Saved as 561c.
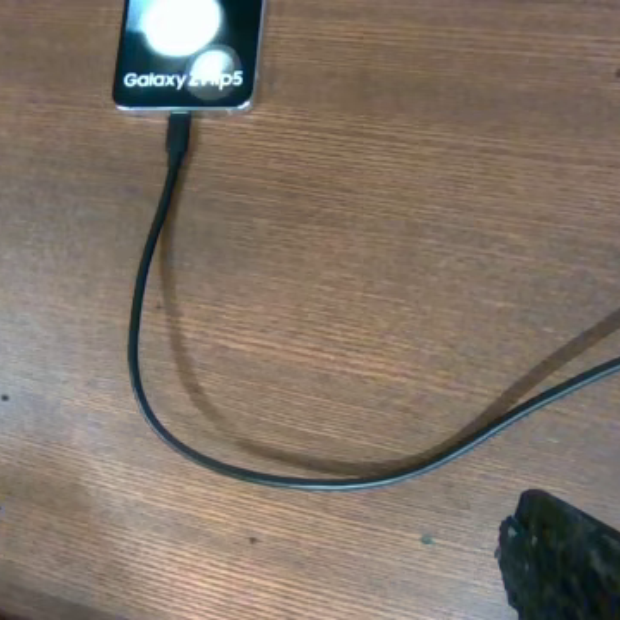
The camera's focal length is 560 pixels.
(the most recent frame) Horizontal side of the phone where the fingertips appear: right
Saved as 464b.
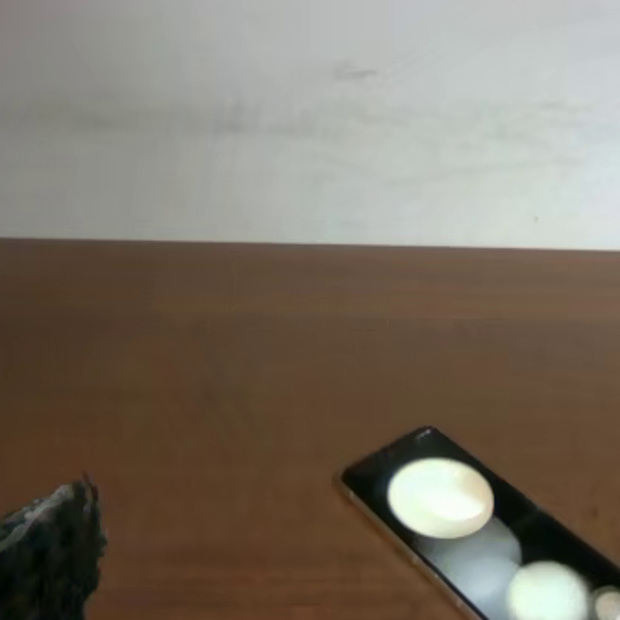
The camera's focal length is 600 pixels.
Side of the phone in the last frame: right.
